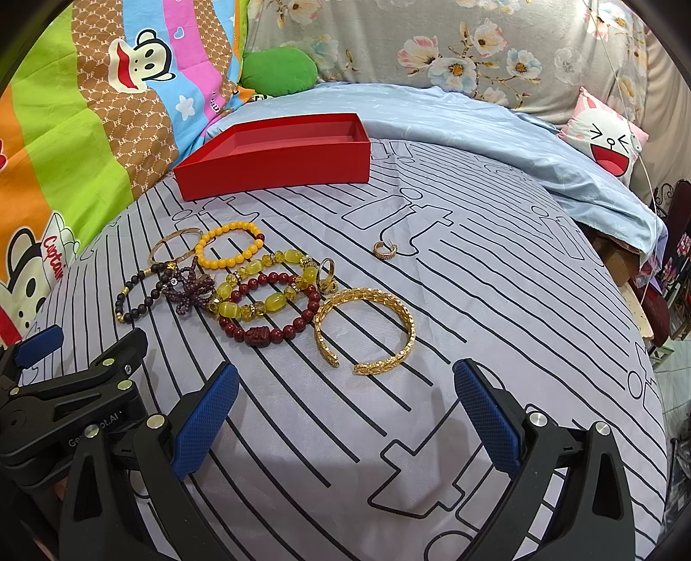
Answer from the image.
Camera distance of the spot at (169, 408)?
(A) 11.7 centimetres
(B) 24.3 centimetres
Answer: (A)
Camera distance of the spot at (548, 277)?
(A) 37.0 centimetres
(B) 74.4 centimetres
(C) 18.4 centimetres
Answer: (C)
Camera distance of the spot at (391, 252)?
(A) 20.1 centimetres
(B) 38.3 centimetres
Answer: (A)
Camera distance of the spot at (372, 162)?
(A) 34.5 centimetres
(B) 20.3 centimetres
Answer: (A)
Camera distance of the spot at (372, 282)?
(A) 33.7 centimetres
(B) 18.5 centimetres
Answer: (B)
